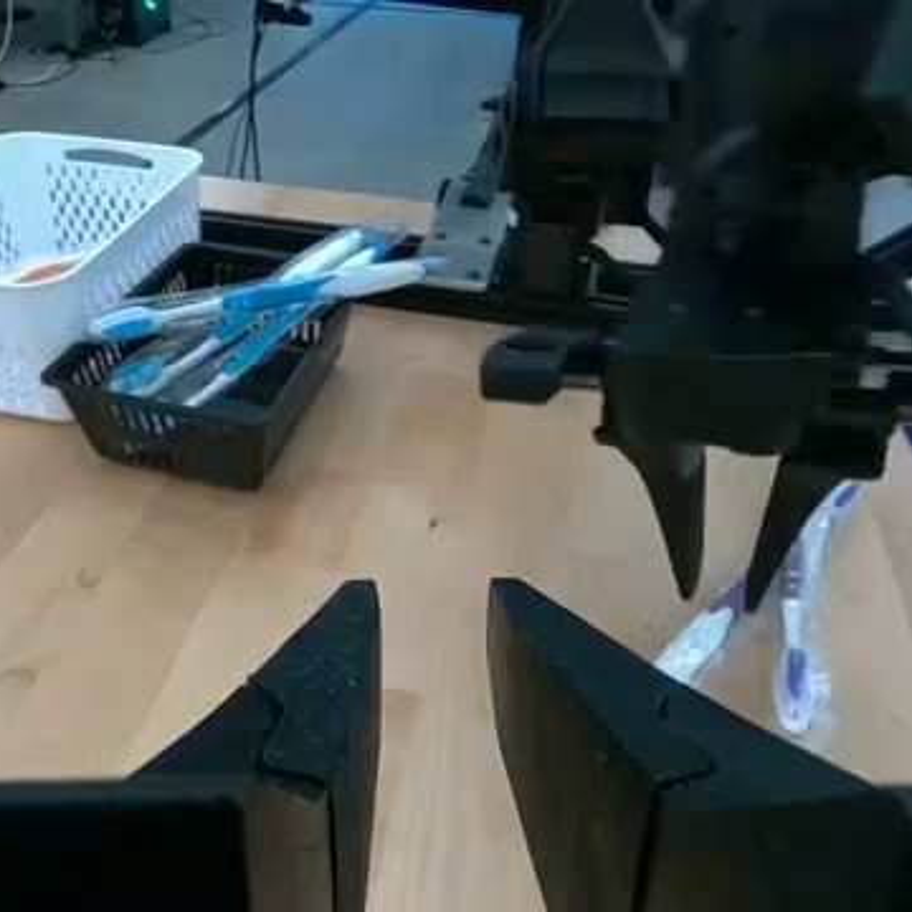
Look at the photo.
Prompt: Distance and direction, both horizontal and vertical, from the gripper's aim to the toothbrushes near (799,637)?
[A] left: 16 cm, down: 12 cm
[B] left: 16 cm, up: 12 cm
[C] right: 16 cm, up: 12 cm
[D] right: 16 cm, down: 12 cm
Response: [D]

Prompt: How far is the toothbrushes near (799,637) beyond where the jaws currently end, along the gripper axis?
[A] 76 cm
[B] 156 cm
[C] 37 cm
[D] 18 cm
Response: [D]

